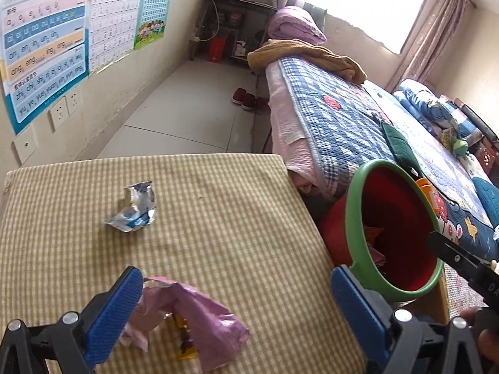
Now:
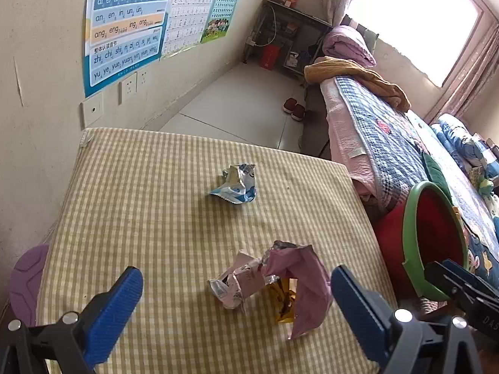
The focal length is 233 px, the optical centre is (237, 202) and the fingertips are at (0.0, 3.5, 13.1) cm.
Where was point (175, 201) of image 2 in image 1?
[77, 236]
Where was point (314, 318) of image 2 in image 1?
[222, 352]
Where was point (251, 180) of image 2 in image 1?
[149, 199]
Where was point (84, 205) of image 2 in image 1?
[6, 252]
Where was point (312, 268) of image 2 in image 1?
[190, 305]
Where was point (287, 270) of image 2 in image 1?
[170, 307]
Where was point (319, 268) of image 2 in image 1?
[198, 304]
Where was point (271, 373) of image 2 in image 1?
out of view
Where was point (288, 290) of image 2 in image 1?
[183, 325]
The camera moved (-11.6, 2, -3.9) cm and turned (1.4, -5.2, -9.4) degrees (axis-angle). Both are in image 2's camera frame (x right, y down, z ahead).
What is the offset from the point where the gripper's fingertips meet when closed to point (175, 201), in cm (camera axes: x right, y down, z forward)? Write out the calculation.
Same point in image 1: (77, 236)
Lens distortion: too large to triangulate
Depth by eye: about 32.4 cm
Right of the camera: about -8.9 cm
Down from the camera: about -0.1 cm
From the fingertips = (right, down, depth) - fingertips = (-8.9, -0.1, 32.4) - (0.0, 3.5, 13.1) = (-8.9, -3.6, 19.3) cm
Between the fingers? no
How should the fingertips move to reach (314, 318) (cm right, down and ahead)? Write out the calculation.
Same point in image 1: (222, 352)
Lens distortion: too large to triangulate
Depth by eye: about 23.5 cm
Right of the camera: about 9.0 cm
Down from the camera: about 13.5 cm
From the fingertips = (right, down, depth) - fingertips = (9.0, 13.5, 23.5) - (0.0, 3.5, 13.1) = (9.0, 10.0, 10.4) cm
Between the fingers? no
